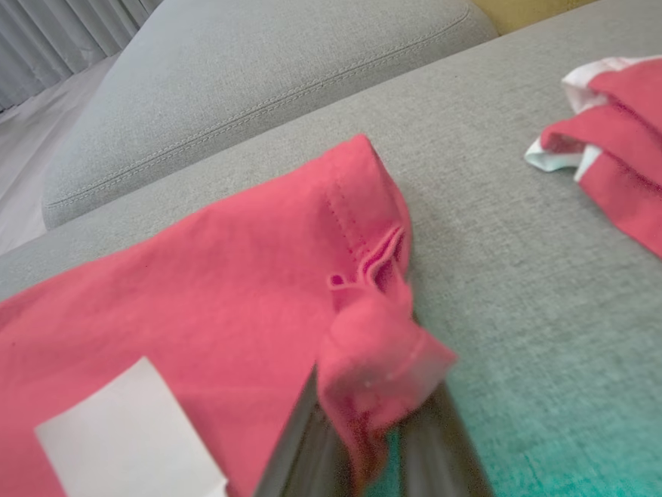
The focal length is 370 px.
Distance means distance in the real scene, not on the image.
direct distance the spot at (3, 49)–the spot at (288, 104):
362.7cm
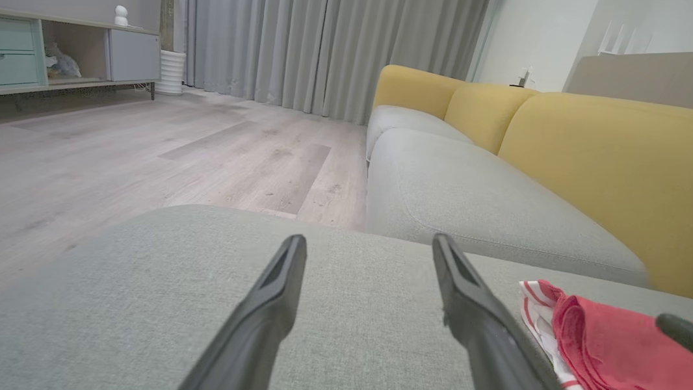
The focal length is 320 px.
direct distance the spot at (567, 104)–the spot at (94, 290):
139.5cm
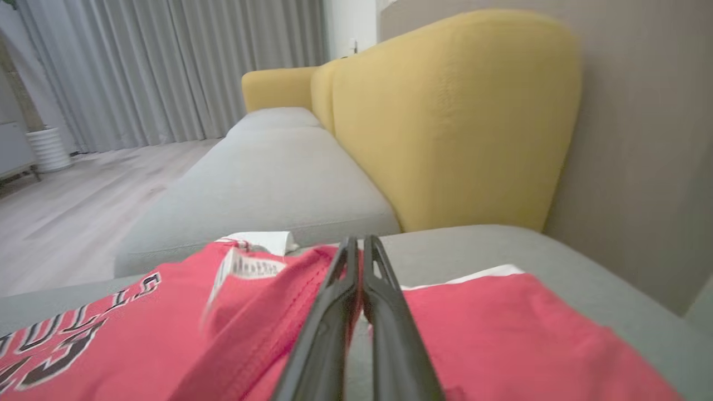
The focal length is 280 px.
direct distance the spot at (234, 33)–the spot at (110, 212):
235.5cm
